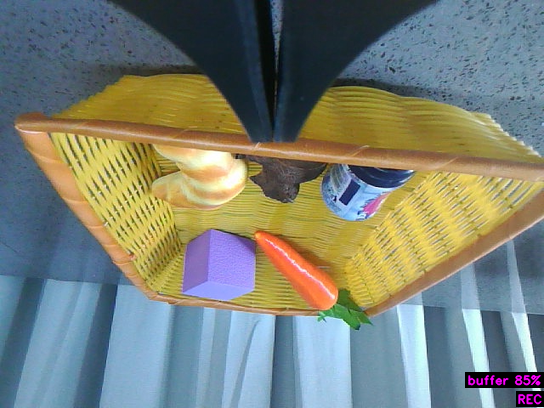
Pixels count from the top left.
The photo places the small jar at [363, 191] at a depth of 27.5 centimeters.
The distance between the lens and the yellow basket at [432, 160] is 20.3 centimeters.
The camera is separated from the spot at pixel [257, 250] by 50.8 centimeters.
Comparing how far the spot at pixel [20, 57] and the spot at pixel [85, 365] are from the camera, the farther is the spot at pixel [85, 365].
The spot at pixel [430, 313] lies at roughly 78.2 centimeters from the camera.
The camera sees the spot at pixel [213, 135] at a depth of 20.4 centimeters.
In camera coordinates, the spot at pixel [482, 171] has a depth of 20.5 centimeters.
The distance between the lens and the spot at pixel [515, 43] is 23.4 centimeters.
